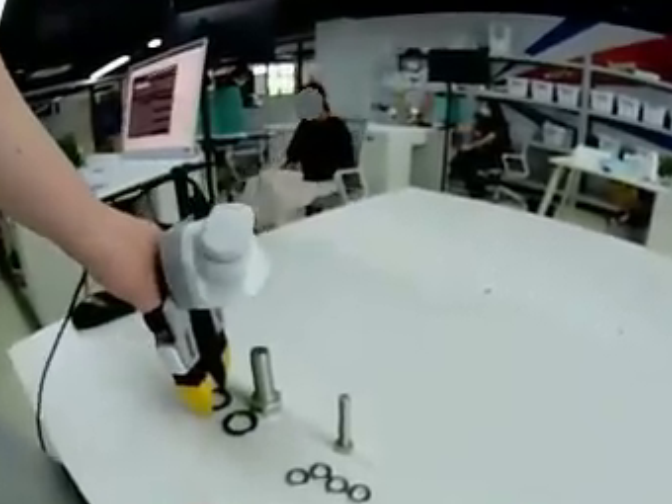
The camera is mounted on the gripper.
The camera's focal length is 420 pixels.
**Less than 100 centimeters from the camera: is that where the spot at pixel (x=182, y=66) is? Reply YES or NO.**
YES

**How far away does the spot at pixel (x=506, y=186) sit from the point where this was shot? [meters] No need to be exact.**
4.01 meters

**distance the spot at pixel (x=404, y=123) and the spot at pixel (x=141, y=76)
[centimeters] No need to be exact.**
372 centimeters

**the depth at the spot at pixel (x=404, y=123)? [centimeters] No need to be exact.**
427 centimeters

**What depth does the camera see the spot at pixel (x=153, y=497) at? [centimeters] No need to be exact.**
27 centimeters

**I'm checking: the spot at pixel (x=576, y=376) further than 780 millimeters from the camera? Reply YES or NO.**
NO

